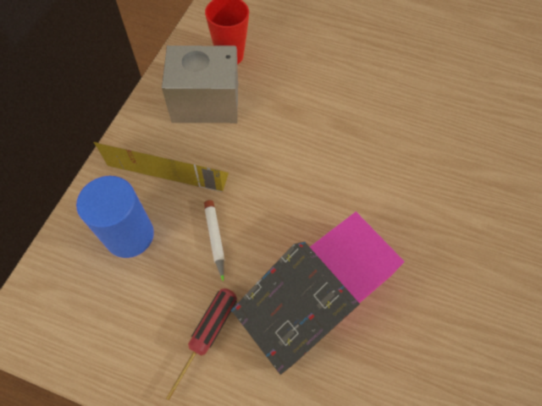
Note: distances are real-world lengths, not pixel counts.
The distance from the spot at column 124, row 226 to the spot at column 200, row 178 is 11 cm.
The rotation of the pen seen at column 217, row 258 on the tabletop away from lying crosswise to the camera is 77 deg.
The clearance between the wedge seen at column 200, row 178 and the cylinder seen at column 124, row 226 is 5 cm.
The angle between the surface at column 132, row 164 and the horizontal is 90 deg.
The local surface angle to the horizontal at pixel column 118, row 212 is 0 deg.
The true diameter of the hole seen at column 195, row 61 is 3 cm.
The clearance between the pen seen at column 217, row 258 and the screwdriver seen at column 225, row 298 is 1 cm.
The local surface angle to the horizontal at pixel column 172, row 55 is 0 deg.
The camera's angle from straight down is 26 deg.
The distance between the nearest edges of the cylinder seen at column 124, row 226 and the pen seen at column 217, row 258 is 6 cm.
